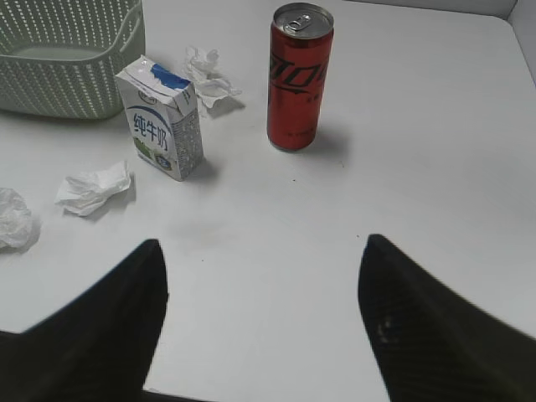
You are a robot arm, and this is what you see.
### Would the milk carton near 161,117 be on the right or left hand side of a person facing the camera head-on?
Right

### Where would the milk carton near 161,117 land, top or bottom, once the image is given a quarter-turn counterclockwise?
Bottom

